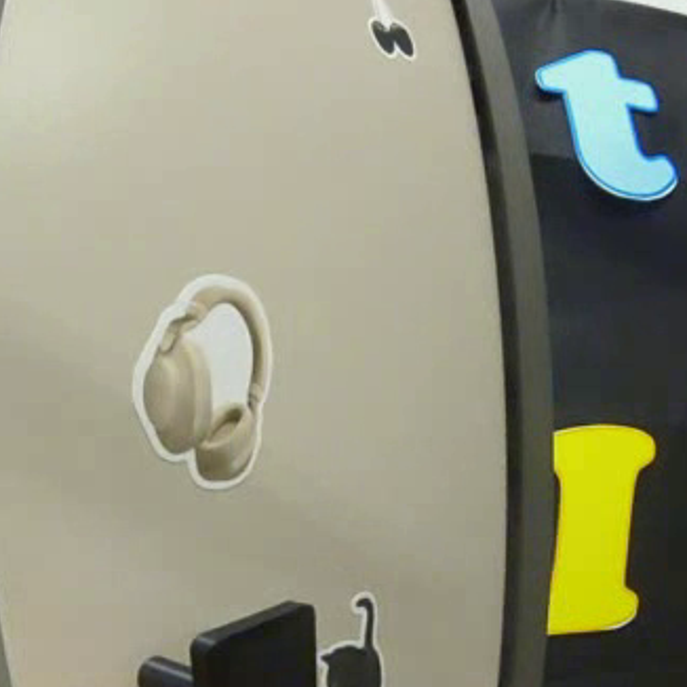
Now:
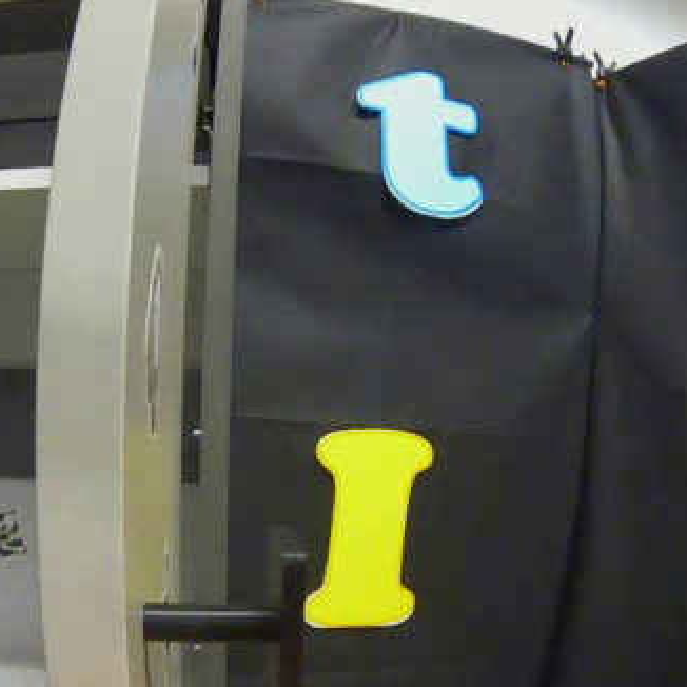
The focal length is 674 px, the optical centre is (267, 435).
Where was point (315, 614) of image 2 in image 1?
[547, 621]
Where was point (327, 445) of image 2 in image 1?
[556, 444]
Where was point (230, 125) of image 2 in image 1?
[506, 112]
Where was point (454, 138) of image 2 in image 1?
[637, 117]
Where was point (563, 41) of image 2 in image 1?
out of view
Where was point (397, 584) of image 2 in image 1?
[621, 586]
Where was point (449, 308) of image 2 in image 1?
[661, 295]
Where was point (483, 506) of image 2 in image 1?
out of view
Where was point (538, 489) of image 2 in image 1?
out of view
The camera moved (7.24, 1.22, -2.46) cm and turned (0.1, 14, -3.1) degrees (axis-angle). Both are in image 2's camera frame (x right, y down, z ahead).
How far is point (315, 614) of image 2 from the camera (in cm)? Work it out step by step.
Same point in image 1: (547, 621)
Lens distortion: too large to triangulate
Depth by eye ≈ 85.2 cm
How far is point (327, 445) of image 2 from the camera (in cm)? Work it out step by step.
Same point in image 1: (556, 444)
Lens distortion: too large to triangulate
Depth by eye ≈ 83.0 cm
